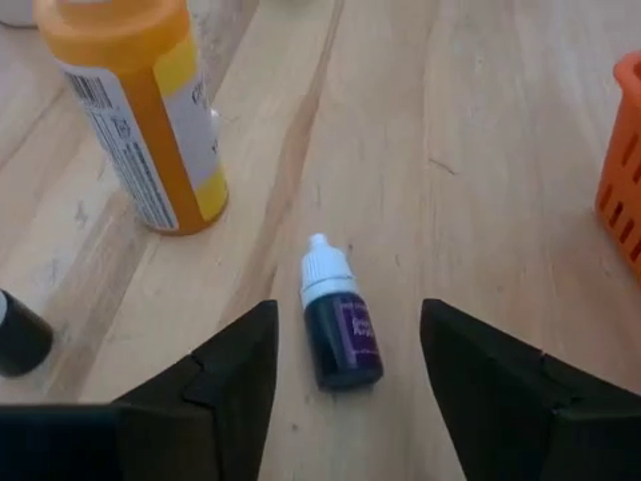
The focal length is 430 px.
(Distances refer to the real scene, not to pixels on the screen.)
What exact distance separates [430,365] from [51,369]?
0.109 metres

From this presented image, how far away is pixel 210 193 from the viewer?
0.145 m

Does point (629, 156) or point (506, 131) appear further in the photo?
point (506, 131)

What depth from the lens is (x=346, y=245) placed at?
15.3 centimetres

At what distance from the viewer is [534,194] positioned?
16.9cm

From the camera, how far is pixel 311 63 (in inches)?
8.35

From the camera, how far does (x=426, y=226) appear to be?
0.159m

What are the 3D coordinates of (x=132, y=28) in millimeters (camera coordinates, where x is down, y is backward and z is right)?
(-48, -96, -42)

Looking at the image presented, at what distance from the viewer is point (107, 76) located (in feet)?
0.332

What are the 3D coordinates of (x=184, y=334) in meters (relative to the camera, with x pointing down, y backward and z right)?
(0.029, -0.133, -0.042)

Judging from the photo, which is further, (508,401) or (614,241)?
(614,241)

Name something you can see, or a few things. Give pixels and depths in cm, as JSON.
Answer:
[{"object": "small dark bottle", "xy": [339, 333], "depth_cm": 12.1}]

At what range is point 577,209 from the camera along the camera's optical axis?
16.5 centimetres

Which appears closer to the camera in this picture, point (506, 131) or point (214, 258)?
point (214, 258)

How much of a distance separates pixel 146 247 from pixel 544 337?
0.135 meters

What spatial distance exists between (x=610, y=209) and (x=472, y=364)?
10.7 cm

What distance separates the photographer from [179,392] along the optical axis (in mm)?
61
